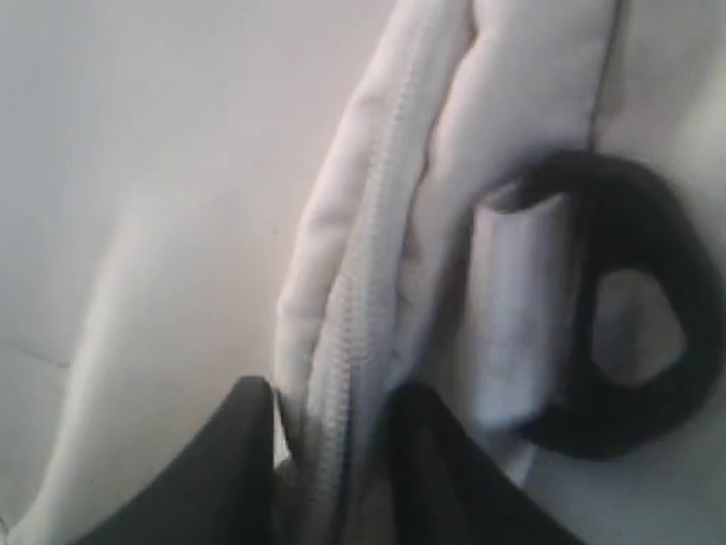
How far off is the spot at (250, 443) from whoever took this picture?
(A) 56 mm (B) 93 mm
(B) 93 mm
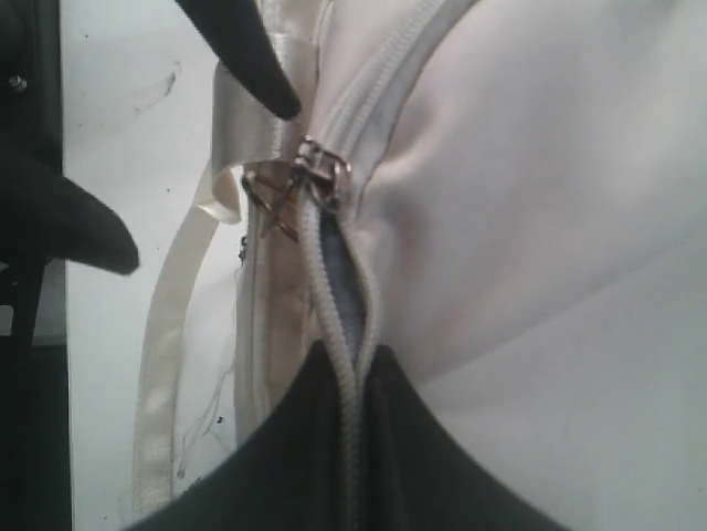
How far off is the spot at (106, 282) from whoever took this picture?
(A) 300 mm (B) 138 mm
(A) 300 mm
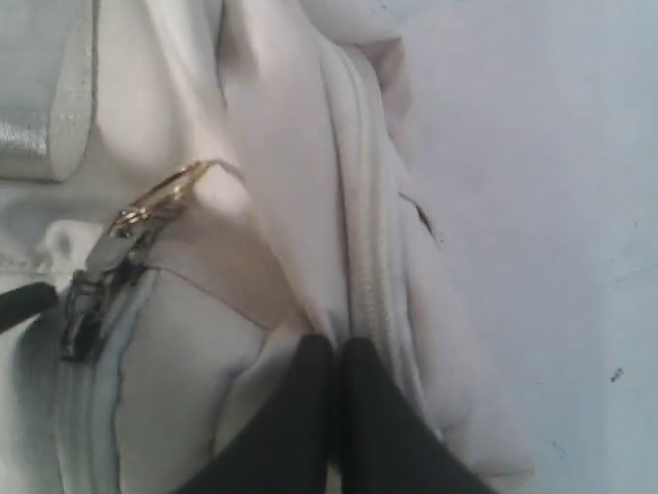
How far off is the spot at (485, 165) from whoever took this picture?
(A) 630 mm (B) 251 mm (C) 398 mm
(B) 251 mm
